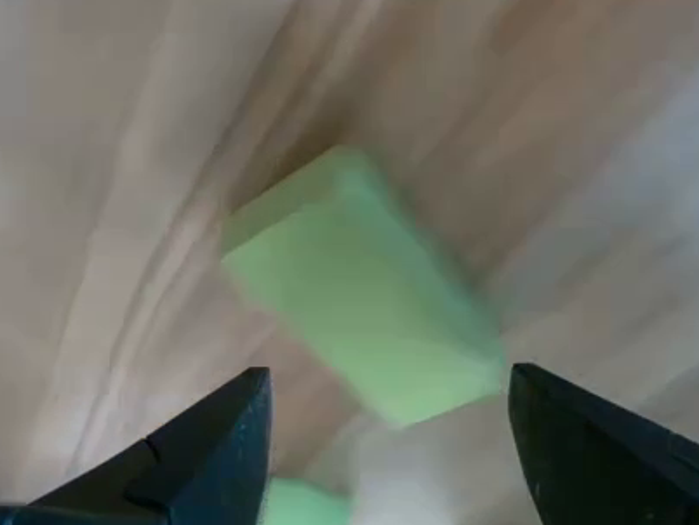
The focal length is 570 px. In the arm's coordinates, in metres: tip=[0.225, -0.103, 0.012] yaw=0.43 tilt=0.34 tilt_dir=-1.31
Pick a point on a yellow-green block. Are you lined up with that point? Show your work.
Yellow-green block: at (329, 258)
Spot straight below the gripper: (397, 350)
Error right in the picture ≈ -0.014 m
Error up in the picture ≈ 0.023 m
Picture right, in the arm's axes = (cos(yaw), sin(yaw)) = (cos(0.43), sin(0.43)) = (0.909, 0.417)
Picture up, in the arm's axes = (-sin(yaw), cos(yaw)) = (-0.417, 0.909)
Move = error right · picture right + error up · picture up = -0.014 · (0.909, 0.417) + 0.023 · (-0.417, 0.909) = (-0.022, 0.015) m
Goal = tip + move = (0.225, -0.103) + (-0.022, 0.015) = (0.203, -0.088) m
Length of the move = √((-0.022)² + 0.015²) = 0.027 m
Lined up (within 0.02 m)? 0.027 ≥ 0.02, so no
